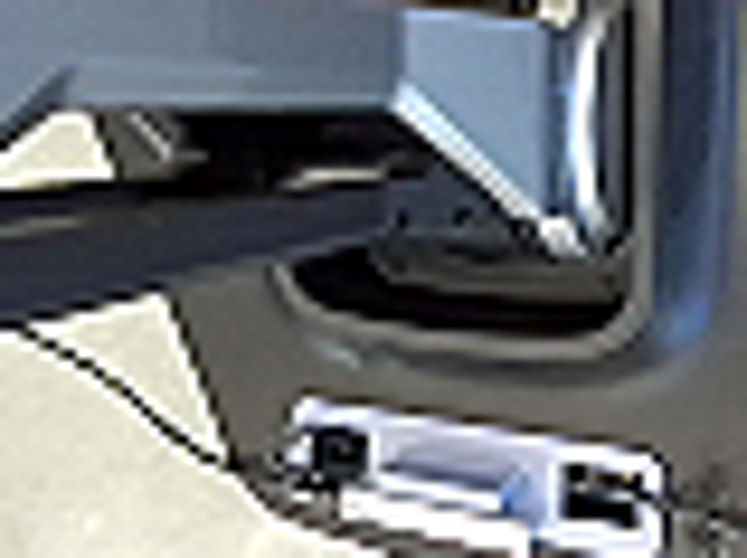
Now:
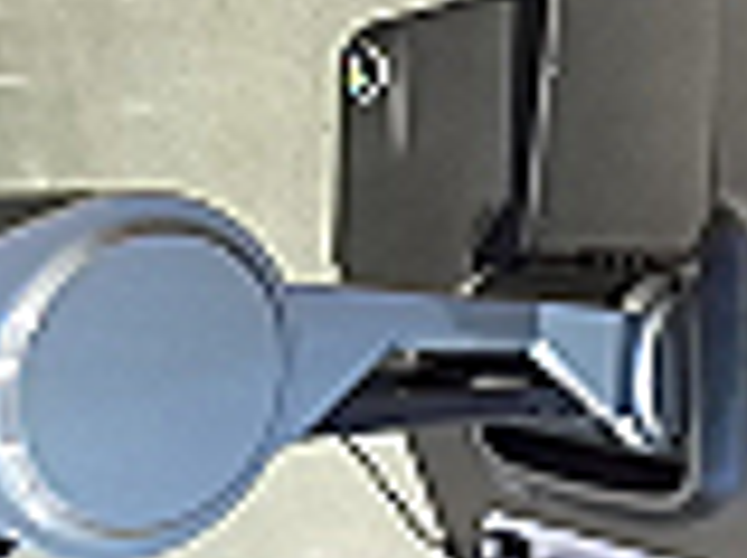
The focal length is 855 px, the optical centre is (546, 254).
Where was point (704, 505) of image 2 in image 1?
[650, 350]
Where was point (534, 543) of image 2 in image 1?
[373, 440]
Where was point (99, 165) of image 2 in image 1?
out of view
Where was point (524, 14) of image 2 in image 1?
out of view
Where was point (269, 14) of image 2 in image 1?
out of view
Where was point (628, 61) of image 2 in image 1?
out of view
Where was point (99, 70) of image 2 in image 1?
out of view
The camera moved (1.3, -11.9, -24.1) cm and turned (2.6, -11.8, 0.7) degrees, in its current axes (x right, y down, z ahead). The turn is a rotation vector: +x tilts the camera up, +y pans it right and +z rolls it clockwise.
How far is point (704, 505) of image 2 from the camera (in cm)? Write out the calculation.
In image 1: (650, 350)
Lens distortion: small
Without the rotation = (650, 350) rotated by (-2.6, 11.8, -0.7) degrees = (839, 393)
Shift in x = 839 - 704 = 135 px
Pixels from centre = 839 - 546 = 293 px
Depth = (focal length × move right - pixels from centre × move ahead) / shift = (855 × 1.3 - 293 × (-24.1)) / 135 = (1111.5 - (-7061.3)) / 135 = 8172.8 / 135 = 60.5 cm
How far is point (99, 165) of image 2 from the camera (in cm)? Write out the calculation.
In image 1: out of view, so can't triangulate
Depth by eye ≈ 168.6 cm
